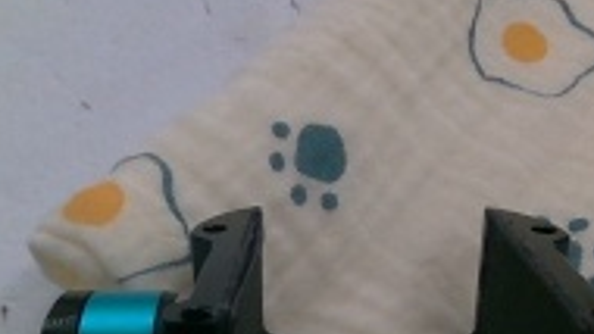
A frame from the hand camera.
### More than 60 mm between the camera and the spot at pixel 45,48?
Yep

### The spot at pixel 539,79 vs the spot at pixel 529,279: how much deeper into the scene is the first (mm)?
About 61 mm

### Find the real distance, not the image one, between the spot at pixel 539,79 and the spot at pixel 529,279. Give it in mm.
About 72 mm

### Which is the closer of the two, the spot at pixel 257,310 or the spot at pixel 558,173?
The spot at pixel 257,310

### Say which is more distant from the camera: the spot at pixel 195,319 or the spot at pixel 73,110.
The spot at pixel 73,110

